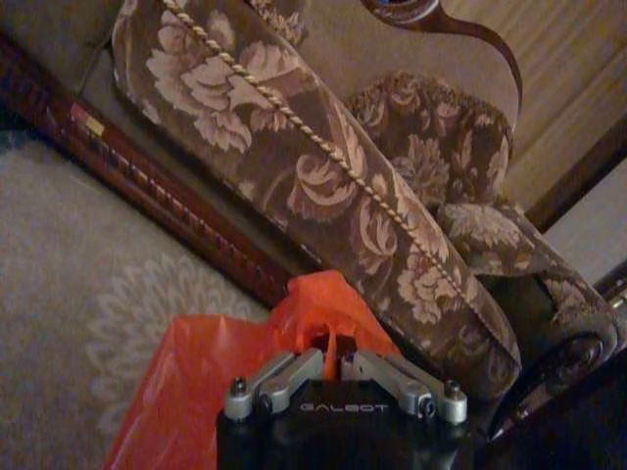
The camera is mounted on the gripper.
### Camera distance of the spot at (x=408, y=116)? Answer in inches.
50.8

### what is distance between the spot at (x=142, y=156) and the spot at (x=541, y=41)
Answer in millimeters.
2524

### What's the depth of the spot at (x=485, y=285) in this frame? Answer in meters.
1.185

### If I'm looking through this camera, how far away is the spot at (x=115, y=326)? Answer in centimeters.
59.8

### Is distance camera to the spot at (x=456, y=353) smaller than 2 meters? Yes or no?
Yes.

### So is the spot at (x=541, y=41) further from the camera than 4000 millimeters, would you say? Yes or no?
No.

